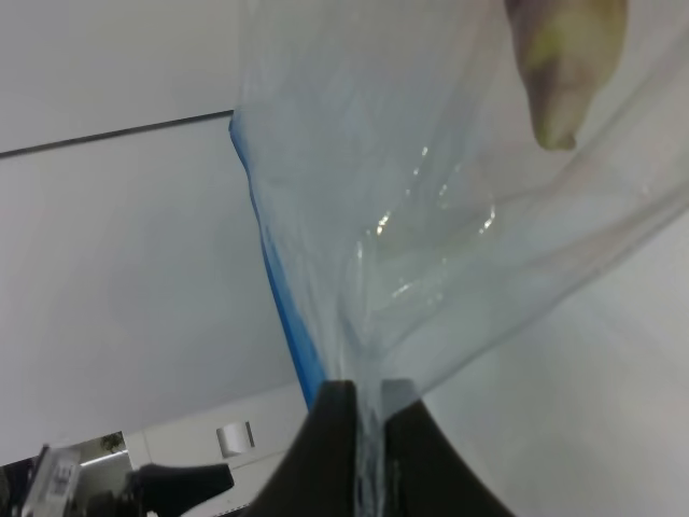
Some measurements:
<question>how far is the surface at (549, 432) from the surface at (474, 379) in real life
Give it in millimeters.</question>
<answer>80</answer>
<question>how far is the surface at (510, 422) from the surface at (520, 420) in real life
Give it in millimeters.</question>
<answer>14</answer>
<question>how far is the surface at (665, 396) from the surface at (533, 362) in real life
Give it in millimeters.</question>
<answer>92</answer>
